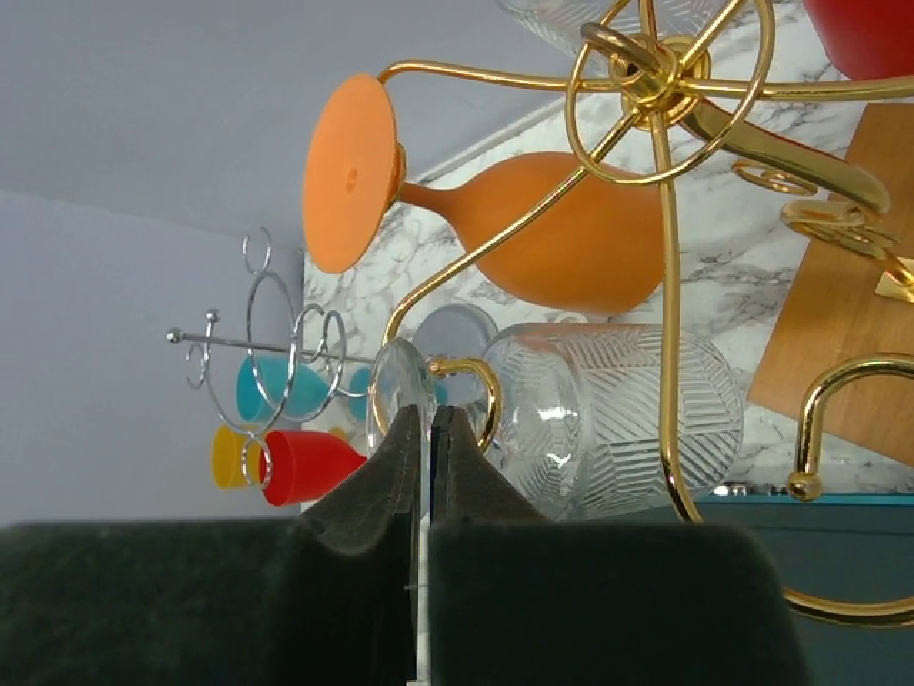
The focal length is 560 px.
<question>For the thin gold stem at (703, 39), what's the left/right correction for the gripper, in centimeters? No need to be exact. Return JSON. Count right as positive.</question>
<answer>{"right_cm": 7}</answer>
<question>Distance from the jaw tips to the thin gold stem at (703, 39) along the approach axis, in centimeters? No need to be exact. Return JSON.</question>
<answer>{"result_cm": 6}</answer>
